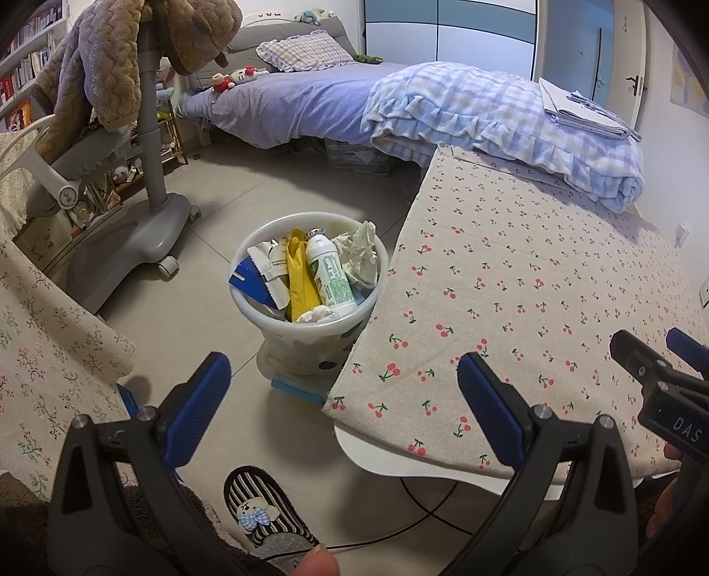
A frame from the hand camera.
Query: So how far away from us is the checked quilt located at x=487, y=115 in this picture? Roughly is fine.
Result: 442 millimeters
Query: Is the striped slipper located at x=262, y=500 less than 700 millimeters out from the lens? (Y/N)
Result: Y
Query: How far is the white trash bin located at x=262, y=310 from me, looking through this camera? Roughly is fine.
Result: 280 millimeters
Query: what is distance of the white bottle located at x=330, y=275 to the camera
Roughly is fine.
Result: 298 millimeters
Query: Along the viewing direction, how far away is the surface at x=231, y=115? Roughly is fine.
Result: 1018 millimeters
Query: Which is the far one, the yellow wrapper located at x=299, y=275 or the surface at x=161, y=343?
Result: The surface at x=161, y=343
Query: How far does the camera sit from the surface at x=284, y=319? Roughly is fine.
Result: 288 millimeters
